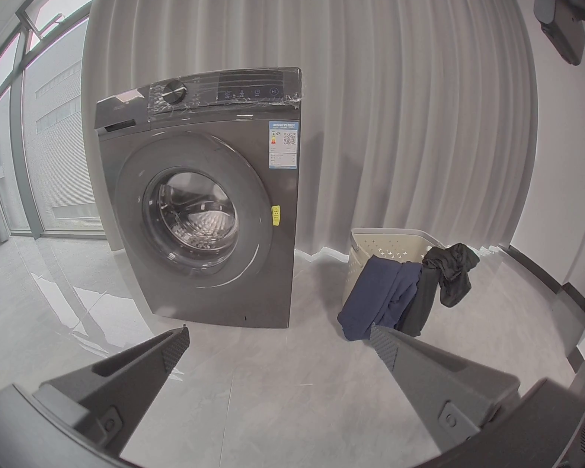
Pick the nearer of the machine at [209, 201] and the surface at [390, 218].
the machine at [209, 201]

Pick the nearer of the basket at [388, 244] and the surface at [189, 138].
the surface at [189, 138]

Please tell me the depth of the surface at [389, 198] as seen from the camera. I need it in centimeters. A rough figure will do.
approx. 105 cm

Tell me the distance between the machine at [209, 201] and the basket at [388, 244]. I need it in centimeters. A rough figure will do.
approx. 74 cm

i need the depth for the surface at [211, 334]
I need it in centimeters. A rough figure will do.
approx. 67 cm

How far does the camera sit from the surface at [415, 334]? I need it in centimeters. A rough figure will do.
approx. 60 cm

